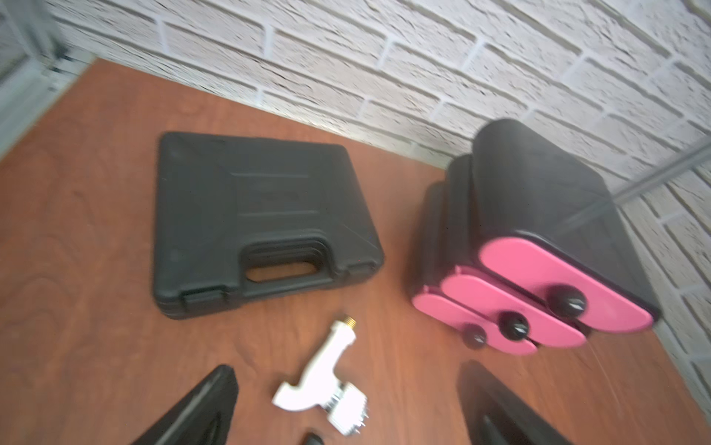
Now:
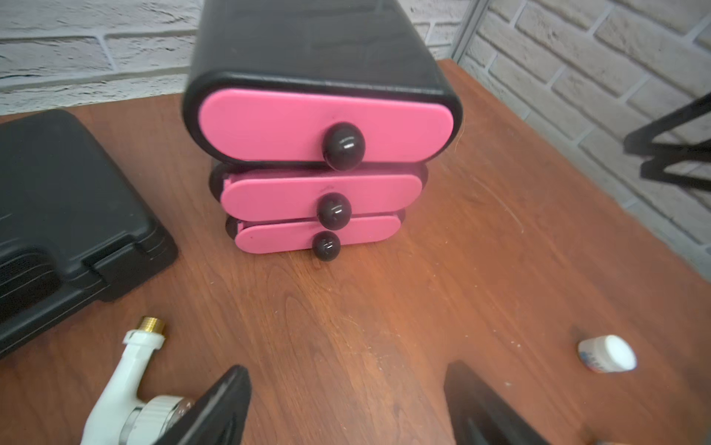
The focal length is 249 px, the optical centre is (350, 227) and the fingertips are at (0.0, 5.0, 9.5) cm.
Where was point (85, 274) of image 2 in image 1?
[343, 273]
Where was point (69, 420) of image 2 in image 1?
[286, 359]
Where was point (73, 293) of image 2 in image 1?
[326, 279]
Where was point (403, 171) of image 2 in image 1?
[578, 327]
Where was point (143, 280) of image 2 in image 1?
[344, 286]
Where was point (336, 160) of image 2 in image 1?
[556, 306]
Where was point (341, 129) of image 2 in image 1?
[574, 292]
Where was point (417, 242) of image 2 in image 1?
[528, 369]
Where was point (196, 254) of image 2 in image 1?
[376, 284]
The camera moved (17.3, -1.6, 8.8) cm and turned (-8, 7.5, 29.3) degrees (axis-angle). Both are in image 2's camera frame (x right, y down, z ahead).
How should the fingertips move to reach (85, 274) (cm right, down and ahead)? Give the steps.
Same point in image 1: (343, 273)
Lens distortion: small
Corrected for the turn = (343, 273) rotated by (8, -7.5, -29.3) degrees = (326, 245)
Disparity in x = 326 - 85 = 241 px
Pixels from centre = 326 - 350 = -24 px
Depth = (focal length · move right - pixels from centre · move ahead) / disparity = (249 · 17.3 - (-24) · 8.8) / 241 = (4307.7 - (-211.2)) / 241 = 4518.9 / 241 = 18.8 cm
Right of the camera ≈ -20.1 cm
Down from the camera ≈ 3.3 cm
Offset = (right, down, depth) - fingertips = (-20.1, 3.3, 18.8) - (0.0, 5.0, 9.5) = (-20.1, -1.7, 9.3) cm
Between the fingers? no
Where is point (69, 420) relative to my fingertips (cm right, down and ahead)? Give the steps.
Same point in image 1: (286, 359)
Lens distortion: small
Corrected for the turn = (286, 359) rotated by (8, -7.5, -29.3) degrees = (319, 342)
Disparity in x = 319 - 69 = 250 px
Pixels from centre = 319 - 350 = -31 px
Depth = (focal length · move right - pixels from centre · move ahead) / disparity = (249 · 17.3 - (-31) · 8.8) / 250 = (4307.7 - (-272.8)) / 250 = 4580.5 / 250 = 18.3 cm
Right of the camera ≈ -20.8 cm
Down from the camera ≈ 13.4 cm
Offset = (right, down, depth) - fingertips = (-20.8, 13.4, 18.3) - (0.0, 5.0, 9.5) = (-20.8, 8.4, 8.8) cm
Between the fingers? no
